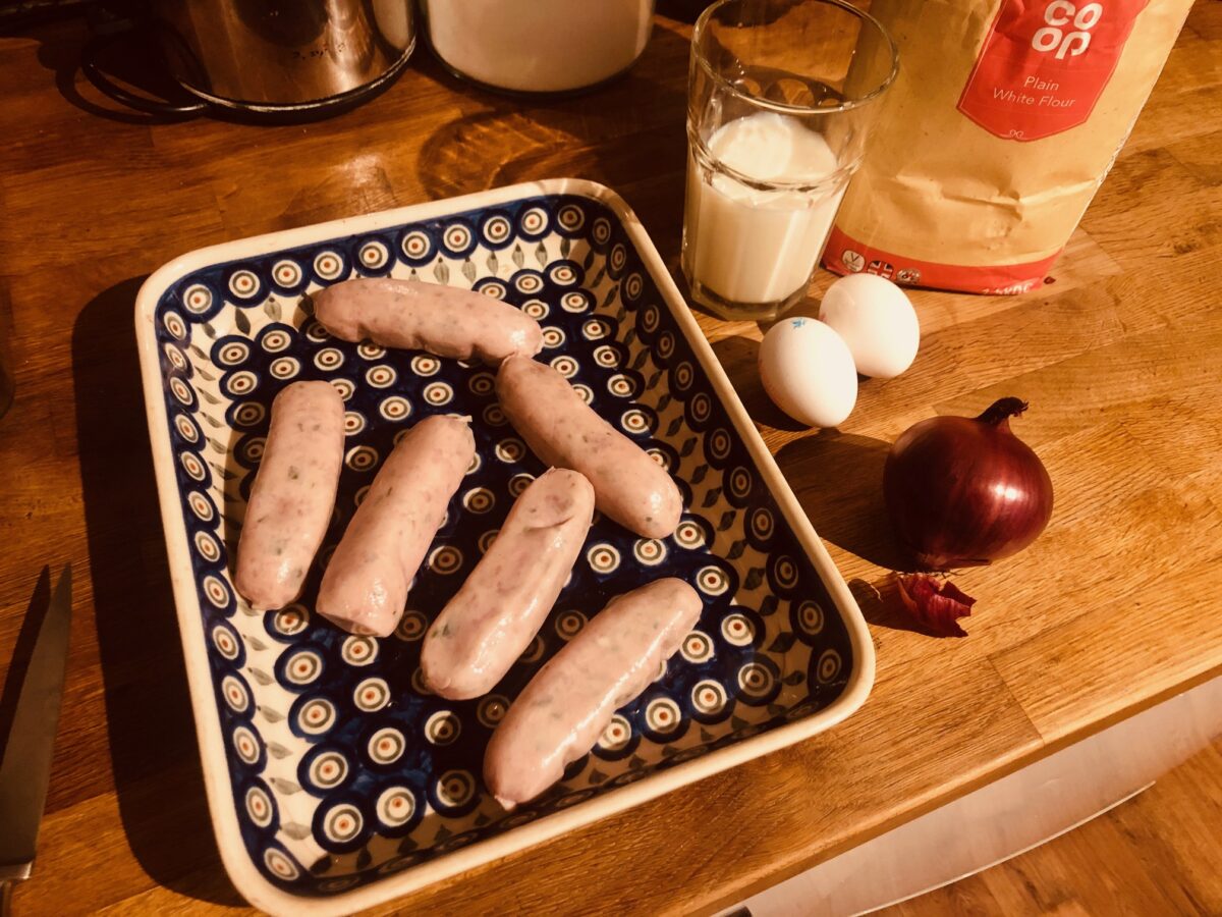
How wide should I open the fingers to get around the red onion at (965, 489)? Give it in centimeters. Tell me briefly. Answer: 6.6 cm, roughly.
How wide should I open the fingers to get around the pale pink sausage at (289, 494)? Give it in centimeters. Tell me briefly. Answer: 3.3 cm, roughly.
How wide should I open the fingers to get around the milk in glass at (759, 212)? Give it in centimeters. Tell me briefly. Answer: 6.7 cm, roughly.
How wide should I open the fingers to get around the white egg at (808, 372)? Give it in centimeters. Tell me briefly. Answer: 4.0 cm, roughly.
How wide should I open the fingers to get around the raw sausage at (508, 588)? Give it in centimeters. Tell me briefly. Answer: 3.2 cm, roughly.
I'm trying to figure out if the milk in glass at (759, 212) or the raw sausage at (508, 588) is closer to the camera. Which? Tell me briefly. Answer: Should be the raw sausage.
